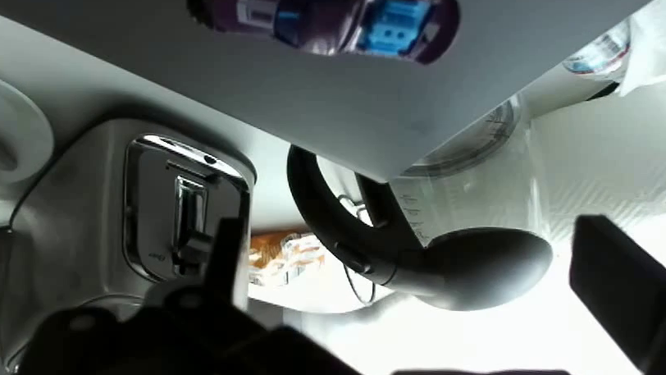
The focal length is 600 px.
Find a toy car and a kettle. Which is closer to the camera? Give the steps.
Toy car: at (325, 6), depth ≈ 16.2 cm
Kettle: at (482, 266), depth ≈ 42.8 cm
Depths: 16.2 < 42.8
Closer to the camera: toy car
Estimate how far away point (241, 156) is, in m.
0.626
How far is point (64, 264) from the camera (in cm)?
49.9
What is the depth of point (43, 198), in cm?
58.5
